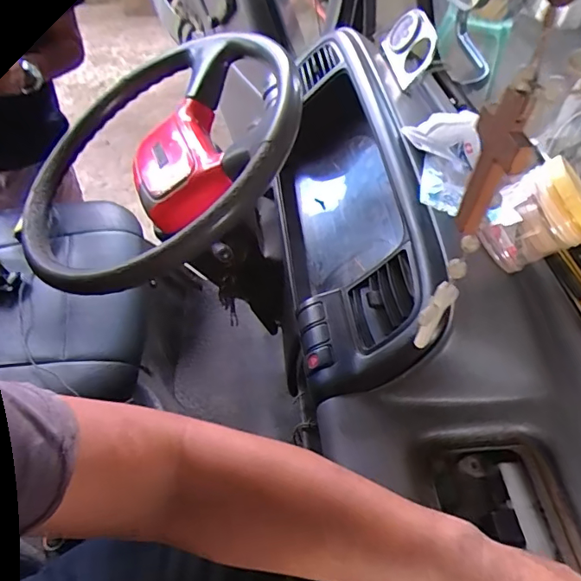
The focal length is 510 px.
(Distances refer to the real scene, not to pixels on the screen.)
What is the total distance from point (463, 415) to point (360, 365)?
0.113m

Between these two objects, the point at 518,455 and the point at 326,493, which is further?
the point at 518,455

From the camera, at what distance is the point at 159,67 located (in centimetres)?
68.8

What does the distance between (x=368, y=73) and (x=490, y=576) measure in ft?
2.165

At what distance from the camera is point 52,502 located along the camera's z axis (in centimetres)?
30.4

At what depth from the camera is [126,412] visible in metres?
0.368

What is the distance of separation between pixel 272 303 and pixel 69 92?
2.270 metres

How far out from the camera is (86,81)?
102.20 inches

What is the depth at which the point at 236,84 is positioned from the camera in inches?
40.06

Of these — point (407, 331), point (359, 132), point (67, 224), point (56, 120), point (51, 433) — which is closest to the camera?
point (51, 433)

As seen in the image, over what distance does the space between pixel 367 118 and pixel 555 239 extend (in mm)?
343

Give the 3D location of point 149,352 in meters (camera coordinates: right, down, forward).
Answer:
(-0.315, 0.138, 1.134)

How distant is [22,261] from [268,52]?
537mm

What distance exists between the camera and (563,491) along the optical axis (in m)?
0.481

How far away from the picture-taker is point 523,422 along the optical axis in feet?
1.666

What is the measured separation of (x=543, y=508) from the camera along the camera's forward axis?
1.595ft

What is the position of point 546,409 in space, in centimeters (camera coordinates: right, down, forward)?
(25.9, 12.0, 51.3)

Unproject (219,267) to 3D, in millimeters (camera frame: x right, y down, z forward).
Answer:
(-97, -31, 693)

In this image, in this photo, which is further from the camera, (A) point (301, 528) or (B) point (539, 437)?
(B) point (539, 437)

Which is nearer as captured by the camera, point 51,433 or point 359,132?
point 51,433

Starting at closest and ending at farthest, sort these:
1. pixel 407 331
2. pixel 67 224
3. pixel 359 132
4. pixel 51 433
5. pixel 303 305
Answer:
pixel 51 433, pixel 407 331, pixel 303 305, pixel 359 132, pixel 67 224

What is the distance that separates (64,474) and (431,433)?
1.108ft

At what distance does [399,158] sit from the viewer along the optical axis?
59.2 centimetres
